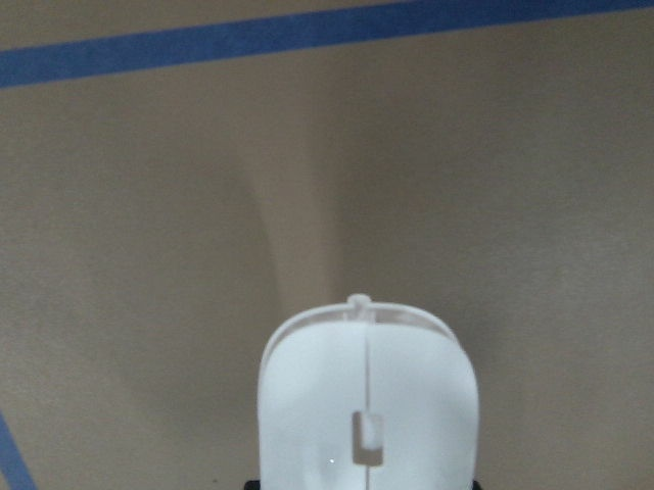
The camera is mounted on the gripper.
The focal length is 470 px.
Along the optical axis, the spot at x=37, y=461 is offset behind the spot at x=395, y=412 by seven centimetres.
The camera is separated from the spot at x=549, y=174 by seventeen centimetres.
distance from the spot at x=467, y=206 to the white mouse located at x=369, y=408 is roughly eight centimetres
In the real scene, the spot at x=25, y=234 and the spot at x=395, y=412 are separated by thirteen centimetres, point to point.
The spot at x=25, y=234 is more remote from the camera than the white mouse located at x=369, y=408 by four centimetres.
